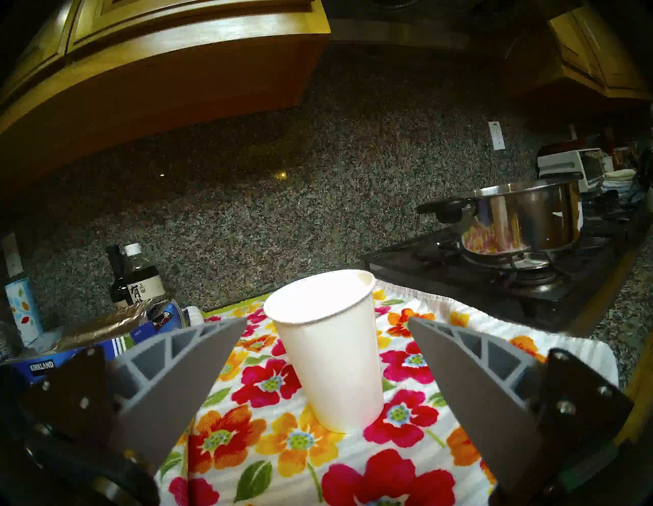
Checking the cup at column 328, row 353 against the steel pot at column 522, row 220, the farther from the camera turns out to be the steel pot.
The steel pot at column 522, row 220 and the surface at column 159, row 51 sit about 21.8 inches from each other.
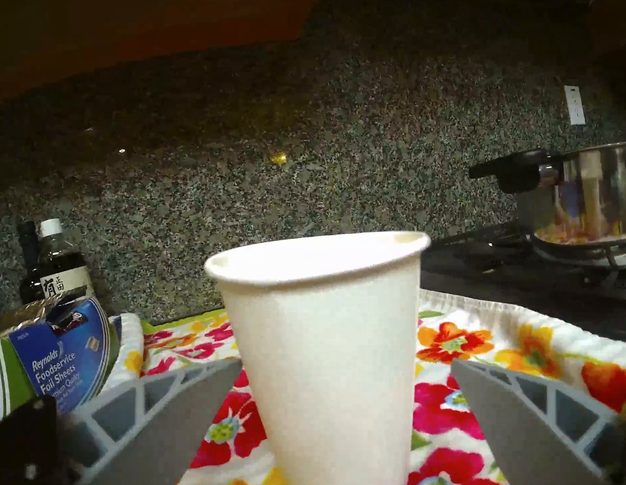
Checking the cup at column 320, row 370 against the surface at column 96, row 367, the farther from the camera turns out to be the surface at column 96, row 367.
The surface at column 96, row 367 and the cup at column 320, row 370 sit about 11.4 inches from each other.
